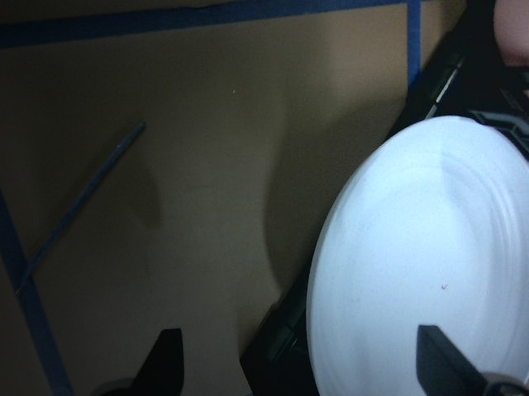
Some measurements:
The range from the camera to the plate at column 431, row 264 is 24.3 cm.
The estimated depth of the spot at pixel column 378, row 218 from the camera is 21.5 cm.
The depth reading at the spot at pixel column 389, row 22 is 22.2 cm.
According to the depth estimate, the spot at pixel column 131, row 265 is 20.5 cm from the camera.
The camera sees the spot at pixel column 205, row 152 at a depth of 20.4 cm.
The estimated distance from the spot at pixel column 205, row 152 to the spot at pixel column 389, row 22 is 13.1 cm.
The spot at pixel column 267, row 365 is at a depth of 22.7 cm.
